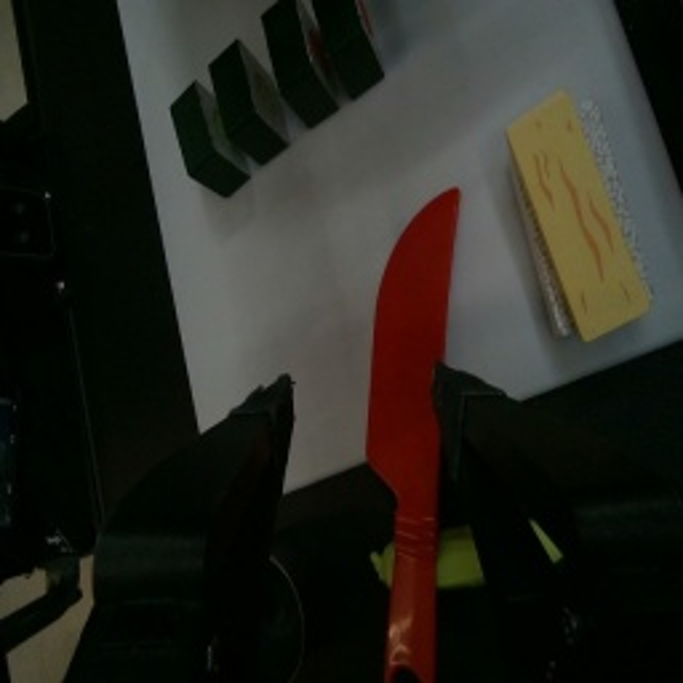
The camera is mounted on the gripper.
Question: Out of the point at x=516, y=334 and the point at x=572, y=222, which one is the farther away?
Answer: point at x=516, y=334

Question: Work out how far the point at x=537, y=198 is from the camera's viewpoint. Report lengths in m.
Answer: 0.170

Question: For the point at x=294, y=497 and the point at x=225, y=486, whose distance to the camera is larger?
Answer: point at x=294, y=497

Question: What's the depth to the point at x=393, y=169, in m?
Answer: 0.227

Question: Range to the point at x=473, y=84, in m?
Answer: 0.213

